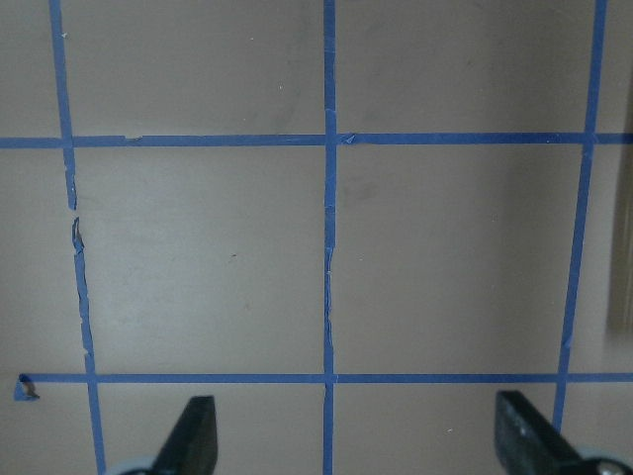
distance camera the surface at (x=88, y=90)
Give it in inches.
16.5 inches.
distance from camera to the surface at (x=410, y=136)? Give it in inches.
16.8 inches.
distance the surface at (x=248, y=268) and the surface at (x=564, y=396)
Give it in inches.
13.9 inches.
Find the distance between the surface at (x=200, y=105) and the camera. Give it in inches.
16.6 inches.
what is distance of the surface at (x=263, y=215) to the camera
Give it in inches.
17.4 inches.
Give me the range from the camera to the surface at (x=564, y=396). Give it in inches.
18.8 inches.
How much distance separates the camera from the surface at (x=248, y=268)? Give it in inches.
17.9 inches.
